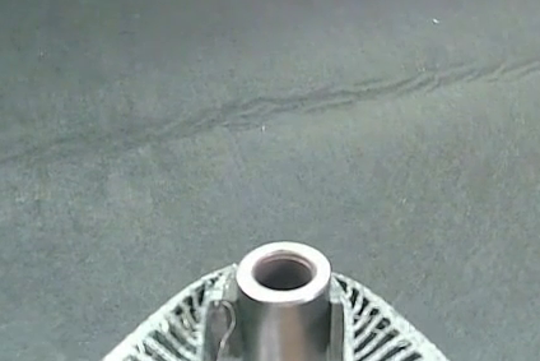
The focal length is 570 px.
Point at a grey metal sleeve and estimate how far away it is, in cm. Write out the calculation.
Position in the image: (282, 332)
Endpoints: (241, 333), (329, 333)
Apparent size = 329 - 241 = 88 px
Real size ≈ 1.9 cm
Depth = focal length * real size / apparent size = 570 * 1.9 / 88 = 12.3 cm
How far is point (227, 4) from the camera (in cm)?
38.5
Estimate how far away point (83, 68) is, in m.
0.328
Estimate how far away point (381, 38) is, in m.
0.416
